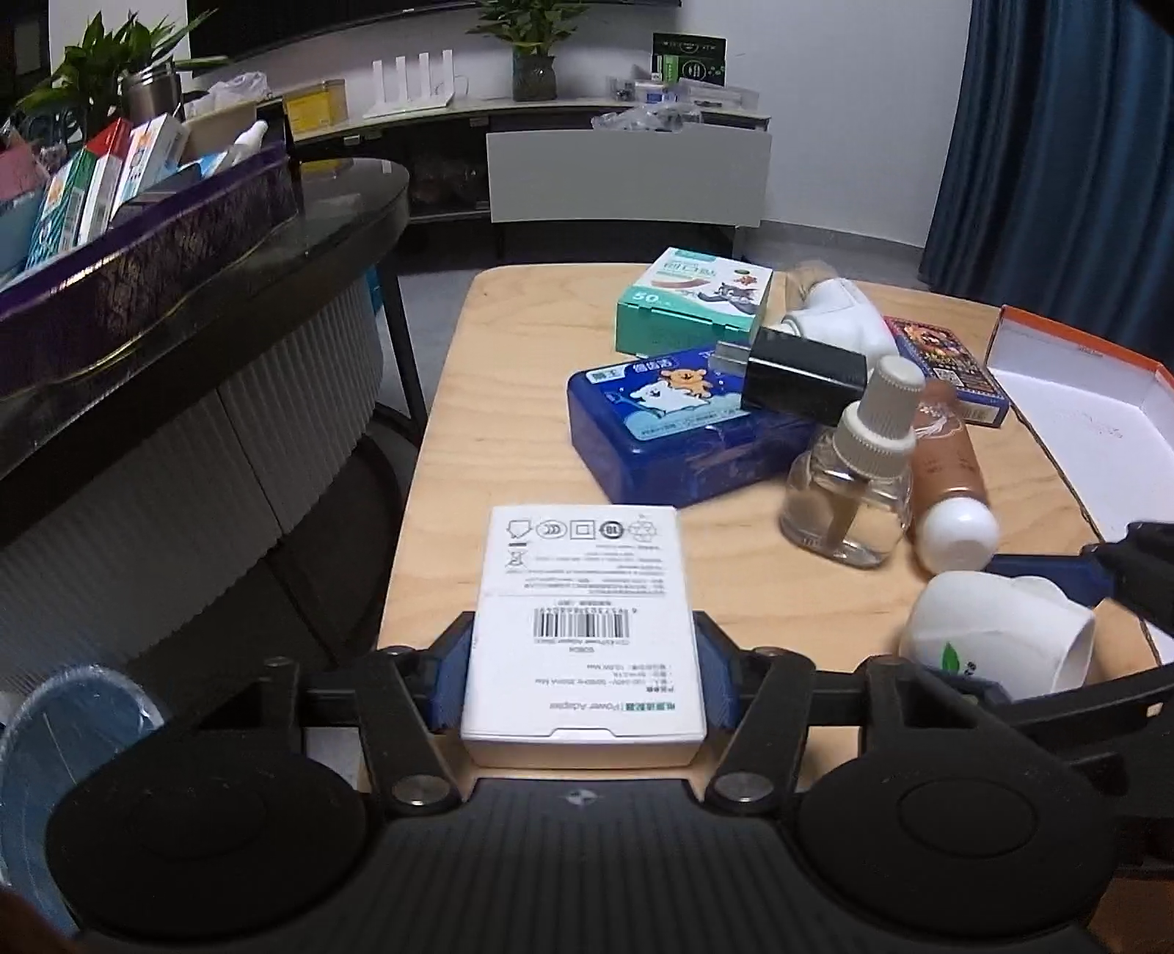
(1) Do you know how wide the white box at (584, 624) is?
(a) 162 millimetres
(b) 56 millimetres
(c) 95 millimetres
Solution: b
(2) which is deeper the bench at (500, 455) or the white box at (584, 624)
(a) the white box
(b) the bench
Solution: b
